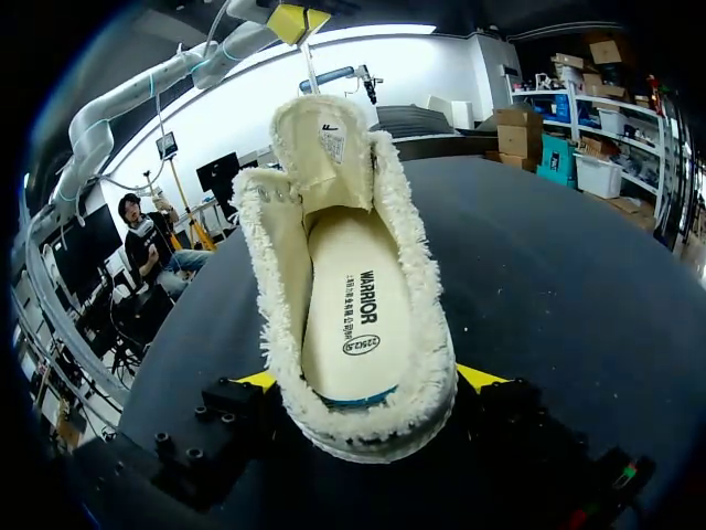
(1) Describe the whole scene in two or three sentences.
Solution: A cream shoe with frayed edges is held in front of the camera over a large dark surface. Behind it is a workshop or lab with a white robot arm at the upper left and a seated person at the left. Shelves and cardboard boxes fill the right side of the background.
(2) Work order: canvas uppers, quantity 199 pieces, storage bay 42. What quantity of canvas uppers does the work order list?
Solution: The work order lists 199 pieces.
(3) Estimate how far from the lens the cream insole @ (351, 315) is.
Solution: Approximately 10.5 centimetres
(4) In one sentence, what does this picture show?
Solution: A wide-angle view shows a pale, fringed item of footwear held by a gripper in a cluttered robotics workspace.
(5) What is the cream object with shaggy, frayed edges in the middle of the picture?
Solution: It is a shoe.
